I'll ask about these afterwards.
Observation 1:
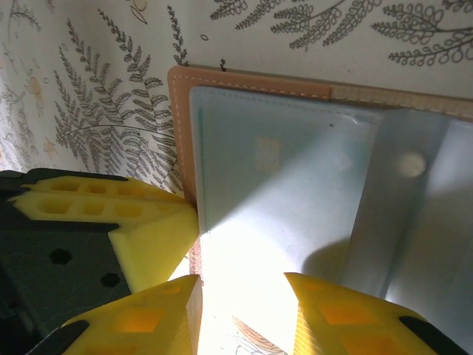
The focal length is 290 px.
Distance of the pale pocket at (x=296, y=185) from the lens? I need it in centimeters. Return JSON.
{"estimate_cm": 8}
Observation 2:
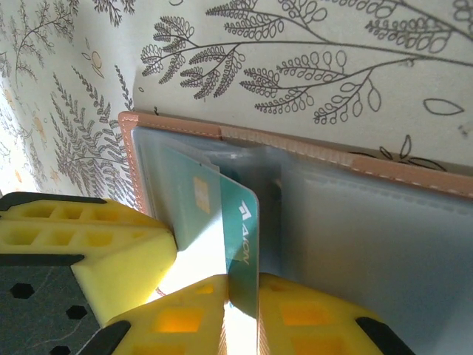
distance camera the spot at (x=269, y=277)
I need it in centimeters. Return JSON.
{"estimate_cm": 8}
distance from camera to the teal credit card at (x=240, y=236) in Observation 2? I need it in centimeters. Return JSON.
{"estimate_cm": 8}
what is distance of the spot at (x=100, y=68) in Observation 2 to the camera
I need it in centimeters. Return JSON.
{"estimate_cm": 13}
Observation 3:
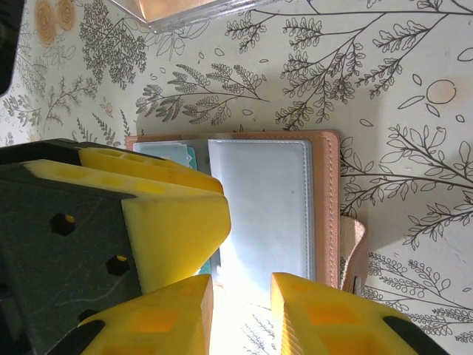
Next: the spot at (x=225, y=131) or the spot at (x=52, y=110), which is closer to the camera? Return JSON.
{"estimate": "spot at (x=225, y=131)"}
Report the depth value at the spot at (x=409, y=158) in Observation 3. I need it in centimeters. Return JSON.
{"estimate_cm": 12}
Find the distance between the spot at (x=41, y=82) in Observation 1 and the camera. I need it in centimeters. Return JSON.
{"estimate_cm": 18}
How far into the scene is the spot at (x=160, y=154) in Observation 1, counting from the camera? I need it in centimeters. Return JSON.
{"estimate_cm": 13}
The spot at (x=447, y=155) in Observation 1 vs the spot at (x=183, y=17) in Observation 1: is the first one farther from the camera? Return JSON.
{"estimate": false}
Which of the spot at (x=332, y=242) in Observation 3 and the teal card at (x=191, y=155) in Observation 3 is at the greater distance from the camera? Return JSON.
{"estimate": "teal card at (x=191, y=155) in Observation 3"}
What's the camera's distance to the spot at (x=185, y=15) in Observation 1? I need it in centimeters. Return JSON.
{"estimate_cm": 10}
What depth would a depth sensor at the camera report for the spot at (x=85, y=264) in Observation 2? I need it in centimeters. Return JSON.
{"estimate_cm": 9}
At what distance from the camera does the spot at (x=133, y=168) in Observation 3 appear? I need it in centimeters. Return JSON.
{"estimate_cm": 12}
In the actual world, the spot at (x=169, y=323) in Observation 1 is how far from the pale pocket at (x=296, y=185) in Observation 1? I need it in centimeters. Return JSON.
{"estimate_cm": 5}
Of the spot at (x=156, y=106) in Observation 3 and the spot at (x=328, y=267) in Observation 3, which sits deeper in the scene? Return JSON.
{"estimate": "spot at (x=156, y=106) in Observation 3"}
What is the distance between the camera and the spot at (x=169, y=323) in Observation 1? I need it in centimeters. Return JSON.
{"estimate_cm": 6}
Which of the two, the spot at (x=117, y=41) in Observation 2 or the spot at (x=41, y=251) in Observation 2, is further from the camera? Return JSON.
{"estimate": "spot at (x=117, y=41) in Observation 2"}
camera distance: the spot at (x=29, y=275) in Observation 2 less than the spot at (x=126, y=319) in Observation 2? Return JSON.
{"estimate": false}
